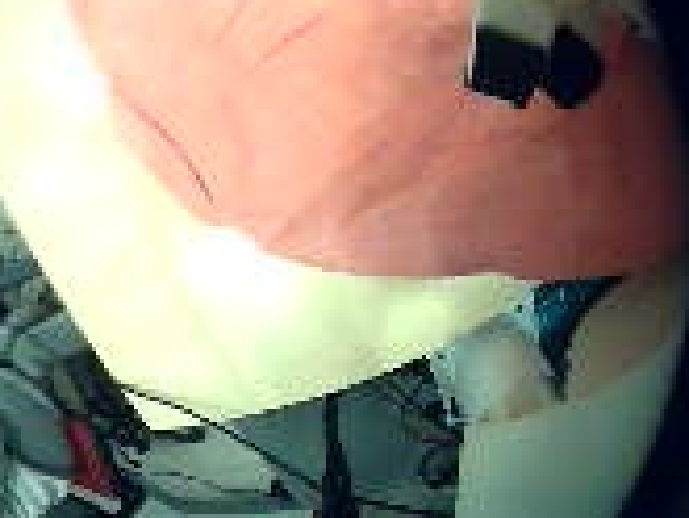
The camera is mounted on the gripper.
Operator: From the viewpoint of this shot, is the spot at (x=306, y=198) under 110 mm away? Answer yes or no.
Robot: No
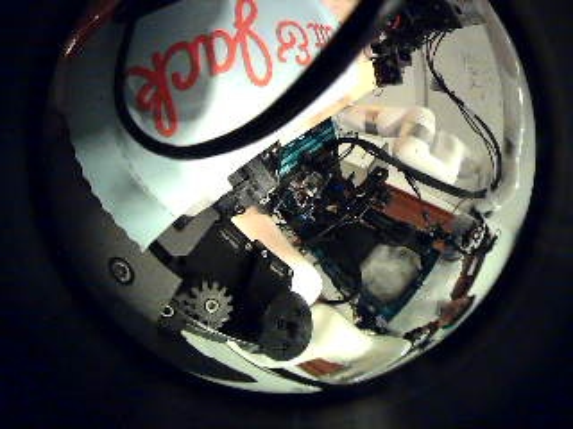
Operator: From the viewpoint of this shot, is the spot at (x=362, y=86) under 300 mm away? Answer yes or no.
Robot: No
